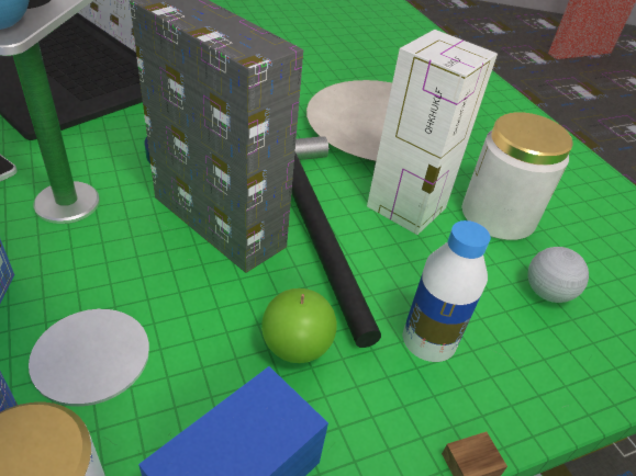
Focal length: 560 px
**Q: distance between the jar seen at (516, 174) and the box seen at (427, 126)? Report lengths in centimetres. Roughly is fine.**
11 centimeters.

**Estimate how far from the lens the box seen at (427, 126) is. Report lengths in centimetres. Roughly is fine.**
56 centimeters.

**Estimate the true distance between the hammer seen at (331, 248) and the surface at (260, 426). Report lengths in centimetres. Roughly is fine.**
23 centimeters.

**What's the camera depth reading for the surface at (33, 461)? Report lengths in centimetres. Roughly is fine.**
31 centimeters.

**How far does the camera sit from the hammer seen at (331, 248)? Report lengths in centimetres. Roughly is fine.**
58 centimeters.

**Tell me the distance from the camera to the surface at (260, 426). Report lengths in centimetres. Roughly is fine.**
39 centimeters.

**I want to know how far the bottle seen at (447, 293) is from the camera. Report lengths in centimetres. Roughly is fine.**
46 centimeters.

